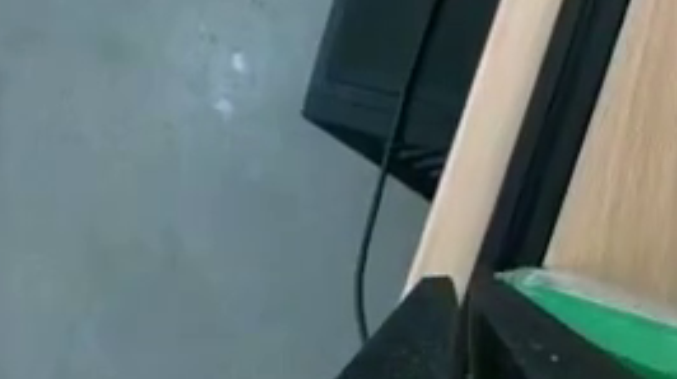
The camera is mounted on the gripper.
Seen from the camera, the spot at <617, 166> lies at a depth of 0.218 metres.
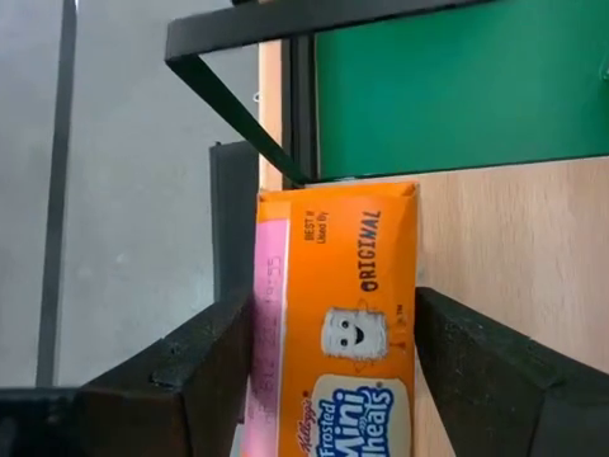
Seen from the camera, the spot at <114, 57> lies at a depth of 1.403 metres.
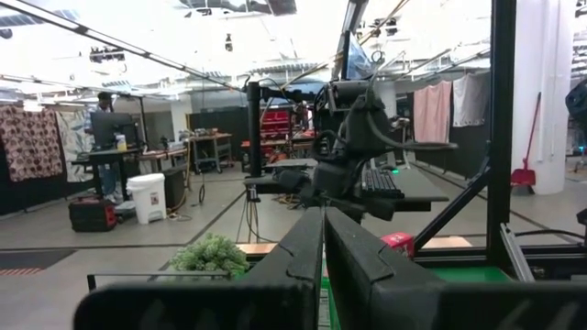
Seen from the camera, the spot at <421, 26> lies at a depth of 4.816 metres.
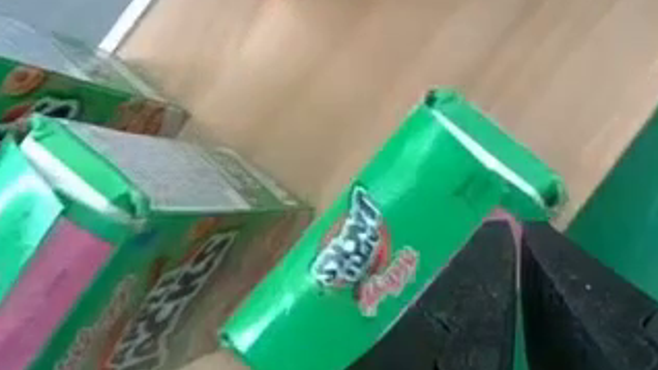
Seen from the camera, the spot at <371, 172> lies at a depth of 0.141 metres.
